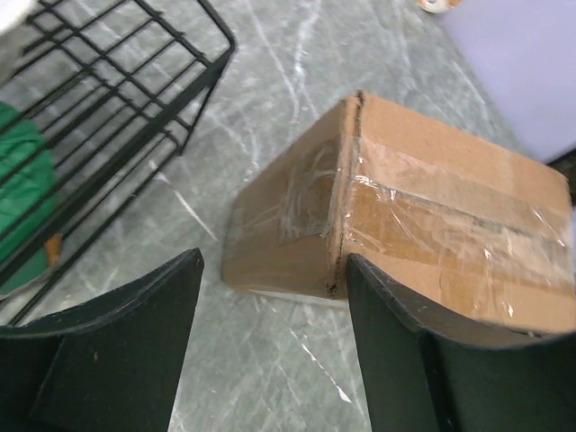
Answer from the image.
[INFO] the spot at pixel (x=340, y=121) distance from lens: 16 cm
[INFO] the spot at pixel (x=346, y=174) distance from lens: 15 cm
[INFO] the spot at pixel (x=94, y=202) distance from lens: 30 cm
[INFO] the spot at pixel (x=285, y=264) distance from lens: 19 cm
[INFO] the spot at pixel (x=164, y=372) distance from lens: 11 cm
